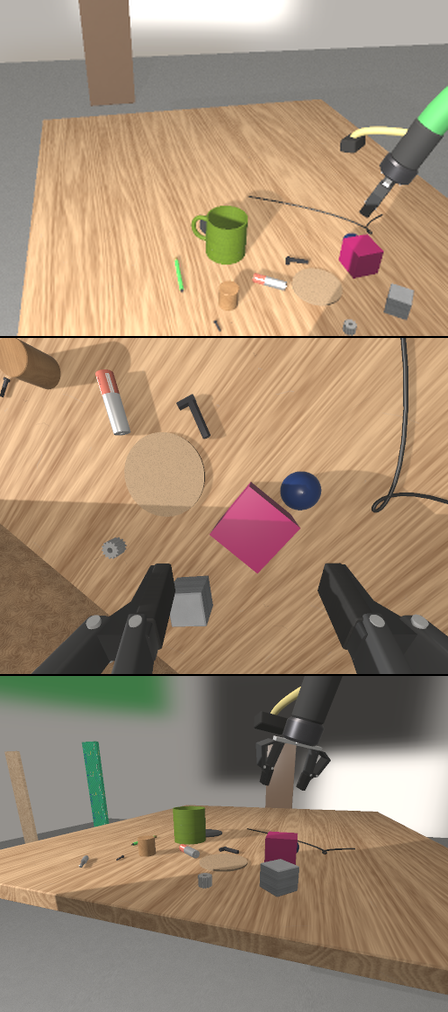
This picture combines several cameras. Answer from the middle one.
In the depth comparison of the ball at (x=301, y=491) and the gear at (x=113, y=547), the closer one is the ball.
In the depth comparison of the coaster at (x=165, y=474) and the block at (x=254, y=527), the closer one is the block.
The camera sees the cube at (x=191, y=601) at a depth of 0.246 meters.
In the real scene, the cube at (x=191, y=601) and the hex key at (x=195, y=413) are separated by 0.204 meters, point to point.
From the camera's viewpoint, the closer of the hex key at (x=195, y=413) and the point at (x=246, y=513) is the point at (x=246, y=513).
The point at (x=271, y=474) lies at roughly 0.250 meters from the camera.
Between the battery at (x=112, y=402) and the point at (x=326, y=672), the one that lies farther from the camera is the point at (x=326, y=672).
